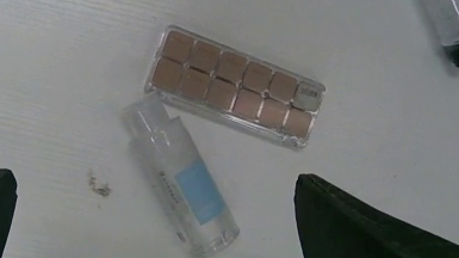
Which has the narrower real-world width, the blue label at [196, 183] or the brown palette at [199, 73]?

the blue label

To be placed on the blue label at [196, 183], does the brown palette at [199, 73] have to go down or up in the frame?

down

